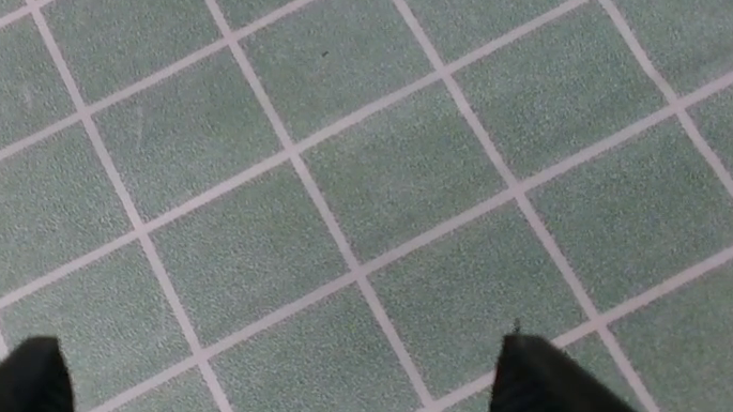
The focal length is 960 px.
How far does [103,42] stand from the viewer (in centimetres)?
27.8

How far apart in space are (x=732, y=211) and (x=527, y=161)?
0.174ft

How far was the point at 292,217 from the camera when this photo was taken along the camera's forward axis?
0.266 metres

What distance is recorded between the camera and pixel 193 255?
26.4 cm

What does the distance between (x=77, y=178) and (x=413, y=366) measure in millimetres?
107

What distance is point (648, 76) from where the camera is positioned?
0.896 feet

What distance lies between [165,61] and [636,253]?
0.140 m

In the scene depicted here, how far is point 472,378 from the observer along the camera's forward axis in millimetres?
256

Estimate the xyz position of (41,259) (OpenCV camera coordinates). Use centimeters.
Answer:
(-9.1, 1.5, 26.4)

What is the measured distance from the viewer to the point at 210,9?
28.0 cm

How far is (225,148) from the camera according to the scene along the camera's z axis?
270 mm

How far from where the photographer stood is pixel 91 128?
272 millimetres

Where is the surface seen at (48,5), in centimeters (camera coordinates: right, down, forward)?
(-9.6, -6.0, 28.1)

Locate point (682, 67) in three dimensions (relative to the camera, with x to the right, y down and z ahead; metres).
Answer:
(0.085, -0.038, 0.273)

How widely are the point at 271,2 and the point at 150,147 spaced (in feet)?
0.182

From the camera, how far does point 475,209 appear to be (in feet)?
0.872

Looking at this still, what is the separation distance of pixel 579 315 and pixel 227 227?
0.314 feet

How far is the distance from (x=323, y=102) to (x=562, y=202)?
7.0 cm
